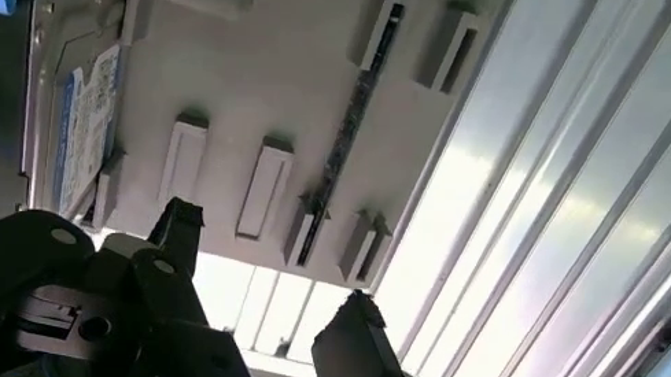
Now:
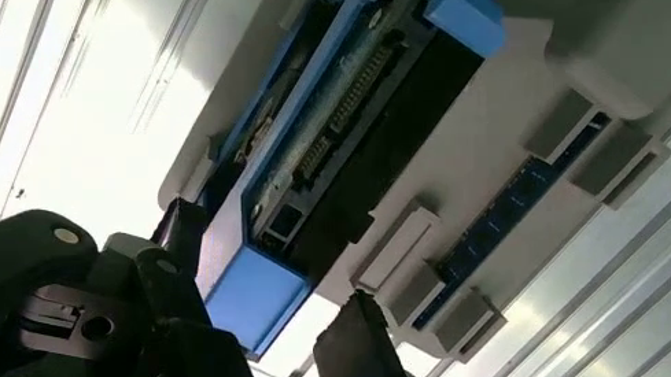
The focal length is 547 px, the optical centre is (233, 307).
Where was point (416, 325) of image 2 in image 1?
[301, 262]
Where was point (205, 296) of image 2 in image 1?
out of view
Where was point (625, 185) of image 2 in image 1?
[456, 69]
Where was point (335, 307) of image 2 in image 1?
[238, 263]
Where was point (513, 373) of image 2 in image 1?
[447, 287]
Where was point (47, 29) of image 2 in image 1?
out of view
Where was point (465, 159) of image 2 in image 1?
[298, 89]
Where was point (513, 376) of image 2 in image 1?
[448, 290]
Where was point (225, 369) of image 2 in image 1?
on the gripper
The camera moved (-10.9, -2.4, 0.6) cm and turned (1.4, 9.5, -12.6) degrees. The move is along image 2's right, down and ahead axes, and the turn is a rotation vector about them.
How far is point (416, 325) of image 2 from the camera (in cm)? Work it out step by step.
In image 1: (301, 262)
Lens distortion: small
Corrected for the turn = (301, 262) rotated by (-1.4, -9.5, 12.6) degrees = (217, 282)
Shift in x = 217 - 416 = -199 px
Pixels from centre = 217 - 233 = -16 px
Depth = (focal length × move right - pixels from centre × move ahead) / shift = (547 × (-10.9) - (-16) × 0.6) / (-199) = (-5962.3 - (-9.6)) / (-199) = -5952.7 / (-199) = 29.9 cm
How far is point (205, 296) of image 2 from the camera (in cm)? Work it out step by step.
In image 1: out of view, so can't triangulate
Depth ≈ 14.7 cm
